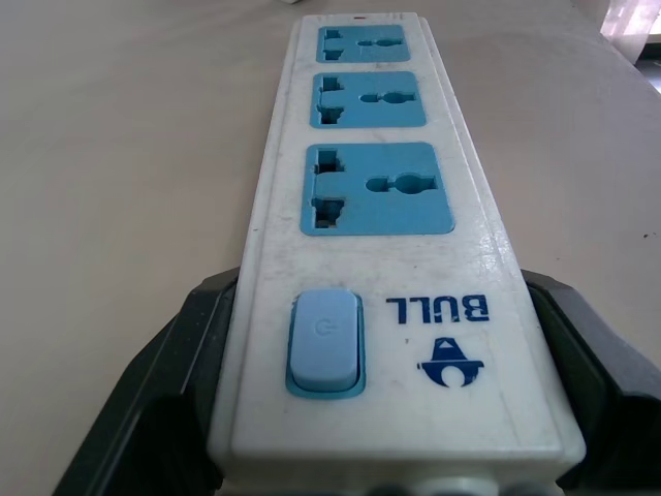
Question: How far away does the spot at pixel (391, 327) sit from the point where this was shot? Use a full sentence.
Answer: The picture puts the spot at pixel (391, 327) at a depth of 7.0 centimeters.

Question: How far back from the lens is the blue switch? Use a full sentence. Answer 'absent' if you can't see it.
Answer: The scene depth at the blue switch is 6.5 centimeters.

